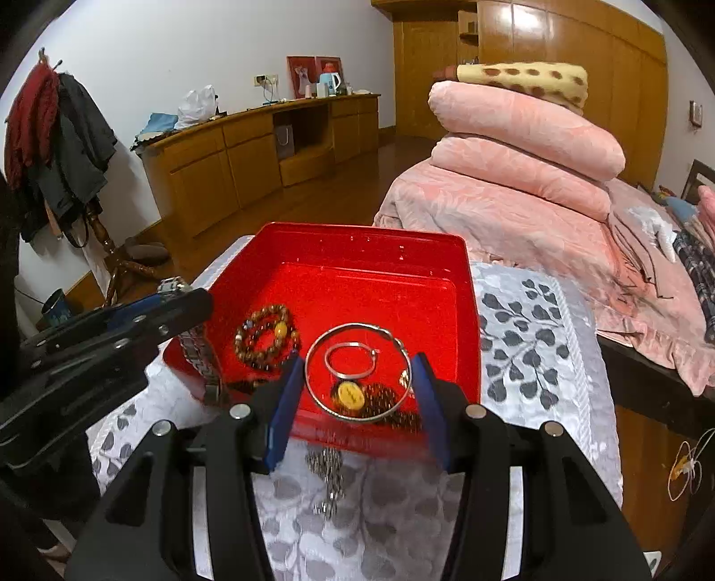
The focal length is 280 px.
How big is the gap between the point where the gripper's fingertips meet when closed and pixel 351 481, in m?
0.12

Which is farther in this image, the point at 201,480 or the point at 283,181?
the point at 283,181

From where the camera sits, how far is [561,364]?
0.760ft

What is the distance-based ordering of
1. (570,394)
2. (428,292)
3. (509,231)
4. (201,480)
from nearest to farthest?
(201,480) → (570,394) → (428,292) → (509,231)

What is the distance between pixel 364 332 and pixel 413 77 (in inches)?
154.17

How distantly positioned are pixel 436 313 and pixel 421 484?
0.604 feet

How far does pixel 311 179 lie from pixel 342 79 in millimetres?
1191

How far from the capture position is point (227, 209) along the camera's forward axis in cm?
147.6

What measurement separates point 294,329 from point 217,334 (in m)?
0.08

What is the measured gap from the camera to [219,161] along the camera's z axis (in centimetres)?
128.3

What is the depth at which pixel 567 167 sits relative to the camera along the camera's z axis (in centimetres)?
58.0

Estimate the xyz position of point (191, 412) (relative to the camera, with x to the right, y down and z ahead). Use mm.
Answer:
(-162, 116, 213)

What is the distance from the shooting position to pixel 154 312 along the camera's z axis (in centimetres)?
10.2

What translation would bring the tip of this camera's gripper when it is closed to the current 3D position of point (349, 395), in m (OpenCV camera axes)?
(-0.009, 0.050, 0.092)

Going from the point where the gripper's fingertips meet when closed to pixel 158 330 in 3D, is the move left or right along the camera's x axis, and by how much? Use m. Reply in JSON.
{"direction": "left", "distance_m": 0.091}

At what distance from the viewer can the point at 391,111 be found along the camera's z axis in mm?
3224

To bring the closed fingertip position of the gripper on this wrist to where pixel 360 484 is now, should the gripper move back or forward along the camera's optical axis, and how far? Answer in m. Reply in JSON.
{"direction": "forward", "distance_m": 0.043}

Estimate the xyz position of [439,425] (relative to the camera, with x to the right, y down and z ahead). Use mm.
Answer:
(26, 42, 78)

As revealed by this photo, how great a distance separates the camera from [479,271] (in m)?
0.35

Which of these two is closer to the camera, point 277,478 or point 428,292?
point 277,478

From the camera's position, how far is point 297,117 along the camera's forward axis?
1.78 meters

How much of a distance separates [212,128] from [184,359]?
58.78 inches

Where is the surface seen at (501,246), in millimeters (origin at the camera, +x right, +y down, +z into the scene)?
(361, -119, 623)

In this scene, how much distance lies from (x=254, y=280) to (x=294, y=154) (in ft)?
6.00

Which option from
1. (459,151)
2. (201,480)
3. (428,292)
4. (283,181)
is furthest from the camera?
(283,181)

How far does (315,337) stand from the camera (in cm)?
28.3

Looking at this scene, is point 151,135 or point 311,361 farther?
point 151,135
